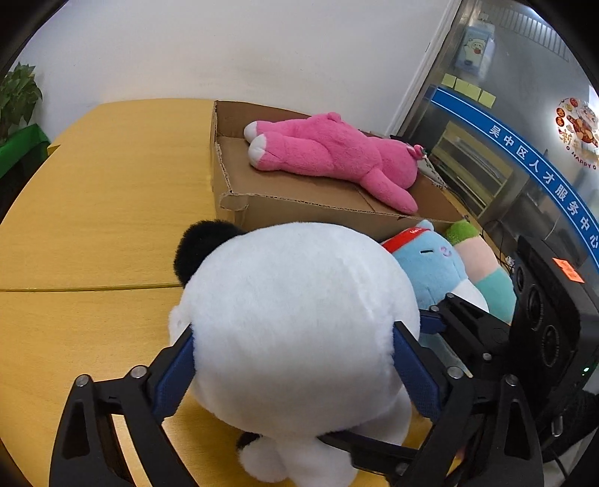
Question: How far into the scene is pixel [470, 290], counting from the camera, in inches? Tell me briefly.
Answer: Looking through the camera, pixel [470, 290] is about 6.9 inches away.

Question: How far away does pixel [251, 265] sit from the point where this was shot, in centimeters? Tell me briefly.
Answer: The z-distance from the camera to pixel [251, 265] is 10.4 centimeters.

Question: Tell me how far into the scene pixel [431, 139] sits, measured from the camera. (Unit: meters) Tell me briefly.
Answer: From where the picture was taken, pixel [431, 139] is about 0.925 meters away.

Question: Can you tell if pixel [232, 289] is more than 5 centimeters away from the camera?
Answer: yes

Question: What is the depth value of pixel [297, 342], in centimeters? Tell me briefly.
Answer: The estimated depth of pixel [297, 342] from the camera is 8.7 centimeters.

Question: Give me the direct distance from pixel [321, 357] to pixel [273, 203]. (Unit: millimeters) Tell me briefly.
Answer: The distance of pixel [321, 357] from pixel [273, 203] is about 129 millimeters.

